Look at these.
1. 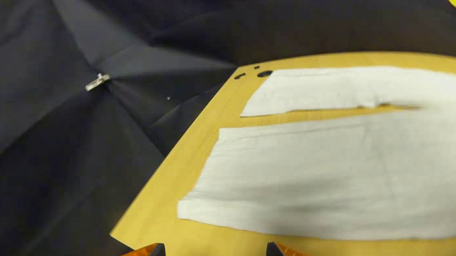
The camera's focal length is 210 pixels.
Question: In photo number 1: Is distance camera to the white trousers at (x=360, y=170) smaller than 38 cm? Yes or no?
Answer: yes

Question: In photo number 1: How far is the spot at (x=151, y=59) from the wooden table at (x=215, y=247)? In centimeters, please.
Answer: approx. 72.9 cm

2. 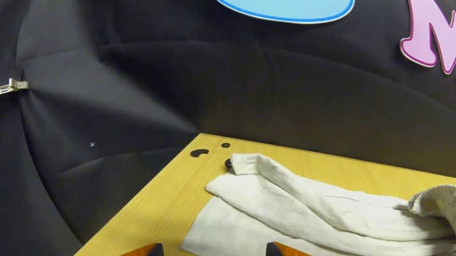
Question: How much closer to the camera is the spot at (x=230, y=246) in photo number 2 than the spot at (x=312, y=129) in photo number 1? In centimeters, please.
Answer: 11.4 cm

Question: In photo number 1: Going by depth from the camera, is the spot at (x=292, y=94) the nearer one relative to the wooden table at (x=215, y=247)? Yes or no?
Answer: no

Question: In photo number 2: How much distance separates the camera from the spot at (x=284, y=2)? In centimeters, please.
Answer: approx. 30.6 cm

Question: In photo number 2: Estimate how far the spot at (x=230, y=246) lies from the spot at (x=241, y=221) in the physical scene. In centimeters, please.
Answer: approx. 5.4 cm

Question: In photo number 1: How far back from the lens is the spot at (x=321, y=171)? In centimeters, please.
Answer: approx. 26.7 cm

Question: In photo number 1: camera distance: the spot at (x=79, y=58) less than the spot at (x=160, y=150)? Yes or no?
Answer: yes

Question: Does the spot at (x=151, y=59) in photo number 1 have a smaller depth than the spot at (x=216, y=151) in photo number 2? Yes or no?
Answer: no

